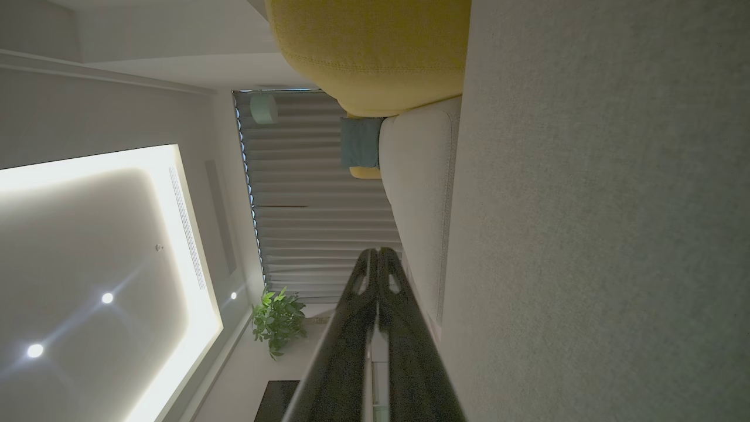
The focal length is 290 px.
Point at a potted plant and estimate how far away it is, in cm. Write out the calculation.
Location: (278, 319)
Edges: (255, 336), (299, 301)
Apparent span = sqrt((299 - 255)**2 + (336 - 301)**2) = 56 px
True span ~ 70.7 cm
Distance from the camera = focal length * true span / apparent span = 290 * 70.7 / 56 = 366.1 cm
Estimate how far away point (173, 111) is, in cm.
277.0
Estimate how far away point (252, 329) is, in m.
3.993
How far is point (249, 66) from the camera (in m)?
2.008
